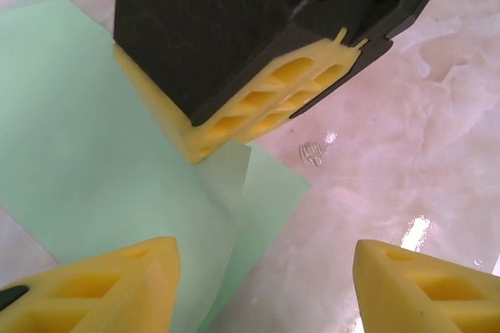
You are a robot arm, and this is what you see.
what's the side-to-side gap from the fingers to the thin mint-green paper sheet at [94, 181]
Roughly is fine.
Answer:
8 cm left
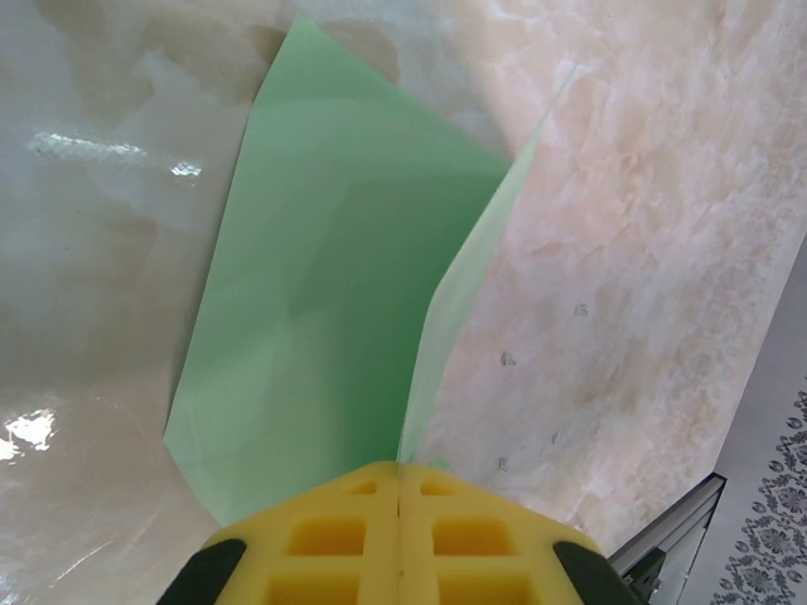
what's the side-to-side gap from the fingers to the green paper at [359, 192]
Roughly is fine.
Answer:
1 cm left
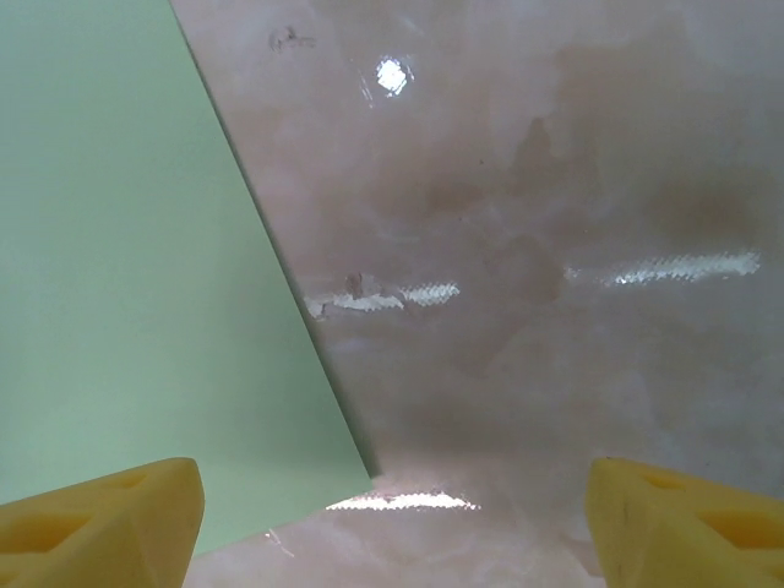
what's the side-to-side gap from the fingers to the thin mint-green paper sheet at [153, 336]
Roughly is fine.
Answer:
7 cm left
